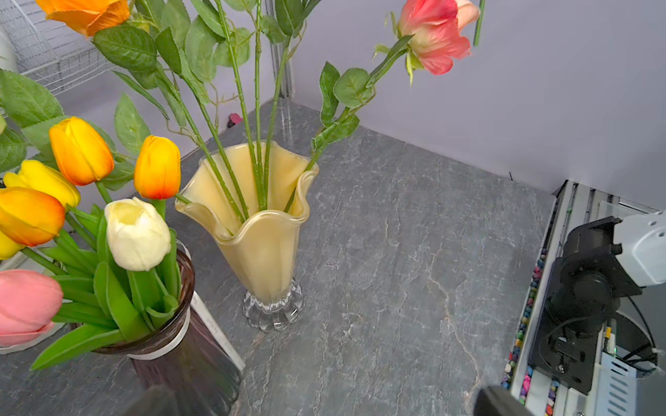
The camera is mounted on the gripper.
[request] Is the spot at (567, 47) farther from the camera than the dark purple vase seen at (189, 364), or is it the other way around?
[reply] the spot at (567, 47)
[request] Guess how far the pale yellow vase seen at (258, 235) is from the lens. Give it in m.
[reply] approx. 0.334 m
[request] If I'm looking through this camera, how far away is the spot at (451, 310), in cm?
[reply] approx. 51.5 cm
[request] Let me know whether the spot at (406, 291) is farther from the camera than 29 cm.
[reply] yes
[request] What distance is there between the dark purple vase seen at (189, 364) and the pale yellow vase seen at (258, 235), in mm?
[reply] approx. 136 mm
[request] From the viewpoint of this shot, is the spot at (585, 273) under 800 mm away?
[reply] yes
